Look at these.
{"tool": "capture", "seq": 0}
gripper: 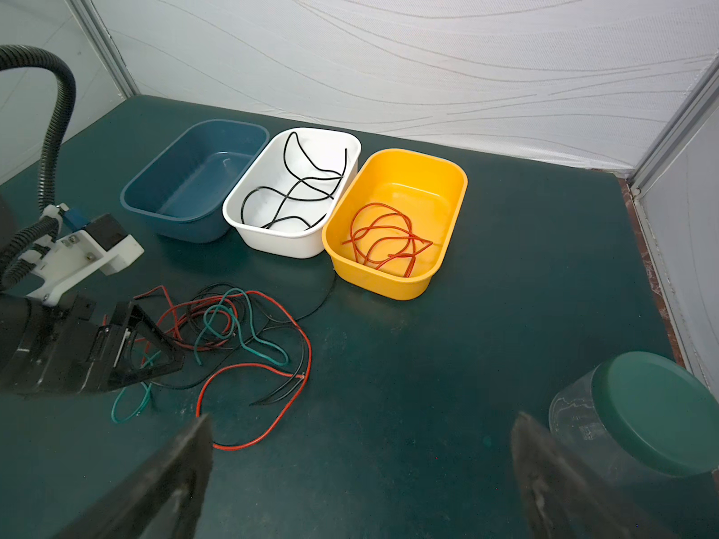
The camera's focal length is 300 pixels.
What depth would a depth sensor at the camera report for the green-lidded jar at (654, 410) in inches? Approximately 8.9 inches.
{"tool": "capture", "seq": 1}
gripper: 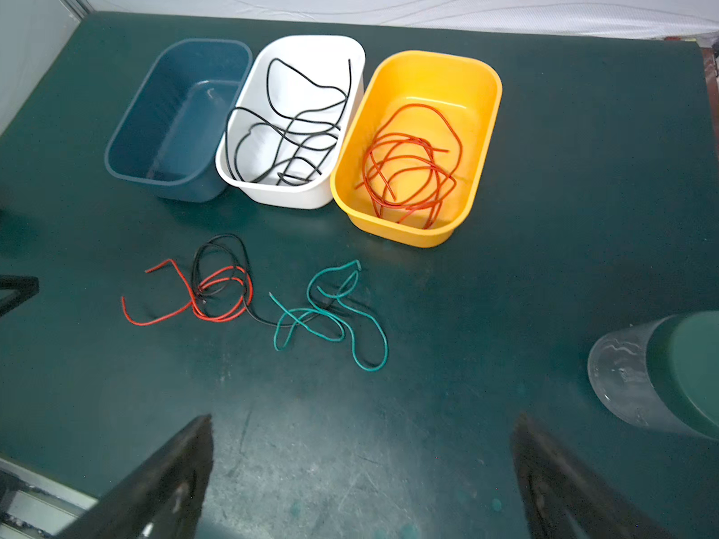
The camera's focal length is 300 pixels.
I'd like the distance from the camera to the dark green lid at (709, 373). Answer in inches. Approximately 8.0 inches.
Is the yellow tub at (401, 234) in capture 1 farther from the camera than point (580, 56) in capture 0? No.
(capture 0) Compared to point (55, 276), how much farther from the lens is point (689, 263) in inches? Approximately 7.8 inches.
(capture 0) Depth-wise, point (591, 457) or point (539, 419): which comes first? Point (591, 457).
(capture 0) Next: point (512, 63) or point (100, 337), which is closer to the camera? Point (100, 337).
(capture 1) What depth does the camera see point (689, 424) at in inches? Approximately 8.3 inches.
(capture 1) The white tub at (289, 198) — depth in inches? Approximately 15.0 inches.
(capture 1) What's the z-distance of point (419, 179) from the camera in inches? Approximately 16.0 inches.
